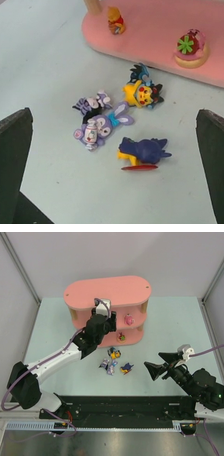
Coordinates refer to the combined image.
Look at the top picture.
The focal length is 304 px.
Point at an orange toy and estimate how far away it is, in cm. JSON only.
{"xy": [114, 21], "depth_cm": 55.4}
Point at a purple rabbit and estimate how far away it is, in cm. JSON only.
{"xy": [101, 126], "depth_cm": 45.2}
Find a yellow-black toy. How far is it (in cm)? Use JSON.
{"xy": [143, 91], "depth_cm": 46.1}
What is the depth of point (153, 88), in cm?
46.3
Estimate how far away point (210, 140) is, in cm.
12.6
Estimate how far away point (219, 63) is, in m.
0.47
